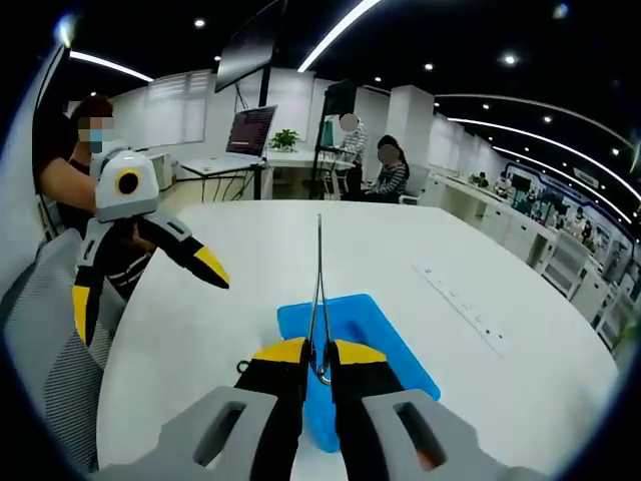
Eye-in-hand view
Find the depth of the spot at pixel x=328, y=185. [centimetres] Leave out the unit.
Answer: 235.0
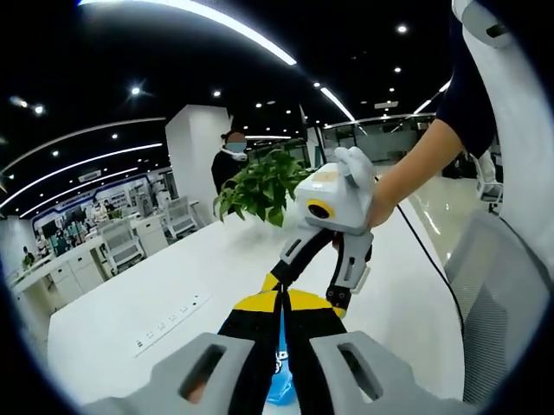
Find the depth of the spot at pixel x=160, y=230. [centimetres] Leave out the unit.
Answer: 218.1
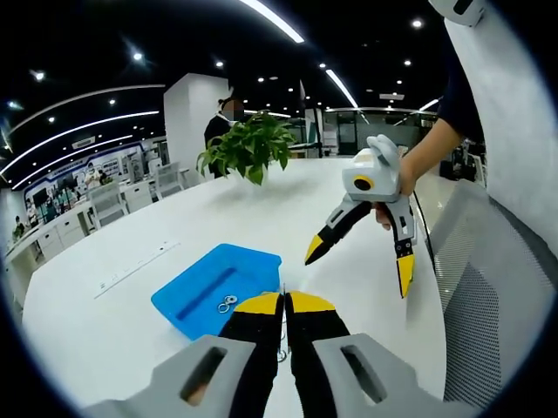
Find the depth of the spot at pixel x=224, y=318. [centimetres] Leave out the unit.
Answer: 21.3
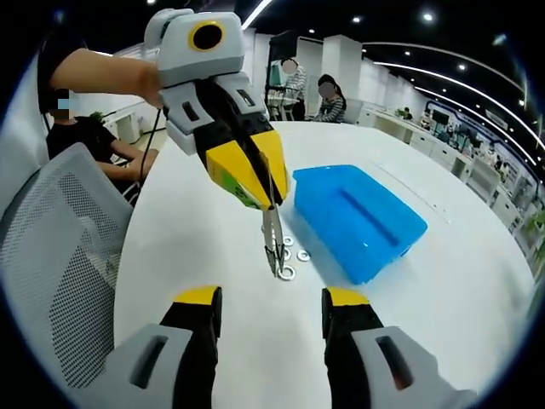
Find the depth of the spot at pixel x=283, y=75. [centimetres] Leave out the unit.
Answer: 152.0
